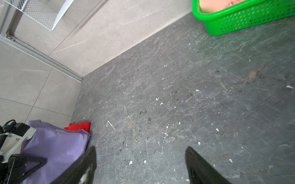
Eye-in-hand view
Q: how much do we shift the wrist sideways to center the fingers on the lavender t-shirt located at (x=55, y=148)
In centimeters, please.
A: Roughly 29.5 centimeters left for the lavender t-shirt located at (x=55, y=148).
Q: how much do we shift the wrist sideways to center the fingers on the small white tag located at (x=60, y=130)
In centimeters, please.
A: Roughly 29.8 centimeters left for the small white tag located at (x=60, y=130).
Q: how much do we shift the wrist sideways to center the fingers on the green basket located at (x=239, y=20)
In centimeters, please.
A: Roughly 25.4 centimeters right for the green basket located at (x=239, y=20).
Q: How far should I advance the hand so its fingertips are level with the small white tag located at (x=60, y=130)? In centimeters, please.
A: About 22.7 centimeters.
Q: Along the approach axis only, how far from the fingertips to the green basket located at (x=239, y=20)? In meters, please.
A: Approximately 0.247 meters.
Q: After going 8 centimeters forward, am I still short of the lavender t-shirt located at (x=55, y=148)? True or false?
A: true
